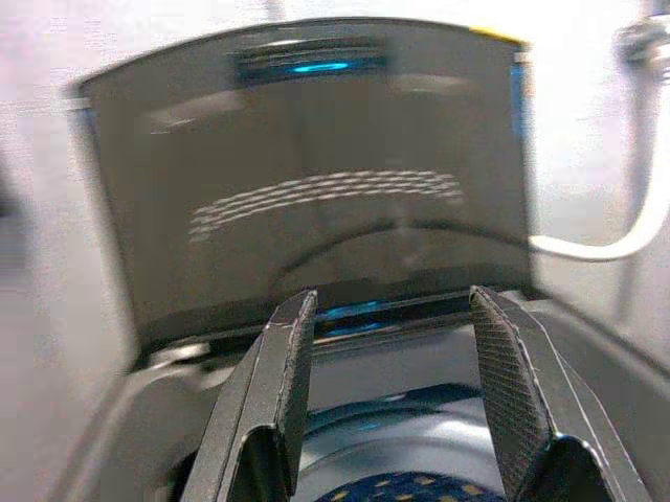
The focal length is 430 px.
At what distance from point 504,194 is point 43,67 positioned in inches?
21.21

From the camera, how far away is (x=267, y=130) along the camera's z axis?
0.394 metres

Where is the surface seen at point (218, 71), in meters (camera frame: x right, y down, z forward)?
(-0.103, -0.156, 0.370)

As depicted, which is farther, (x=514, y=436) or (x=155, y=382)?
(x=155, y=382)

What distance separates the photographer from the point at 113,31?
0.489 m

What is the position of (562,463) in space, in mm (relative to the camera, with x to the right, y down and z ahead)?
(37, 35, 68)

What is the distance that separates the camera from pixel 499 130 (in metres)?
0.433

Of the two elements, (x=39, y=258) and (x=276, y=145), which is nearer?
(x=276, y=145)

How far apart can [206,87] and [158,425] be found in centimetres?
31.0

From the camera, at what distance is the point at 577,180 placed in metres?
0.651

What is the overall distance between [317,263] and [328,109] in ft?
0.496

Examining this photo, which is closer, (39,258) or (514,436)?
(514,436)

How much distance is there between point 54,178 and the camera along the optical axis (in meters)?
0.514

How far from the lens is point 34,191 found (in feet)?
1.691

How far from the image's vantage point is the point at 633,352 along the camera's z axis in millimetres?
337

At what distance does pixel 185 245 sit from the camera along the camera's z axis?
410 millimetres

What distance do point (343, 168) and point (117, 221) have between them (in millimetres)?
217

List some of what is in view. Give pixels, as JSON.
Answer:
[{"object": "steel drum", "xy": [419, 481]}]
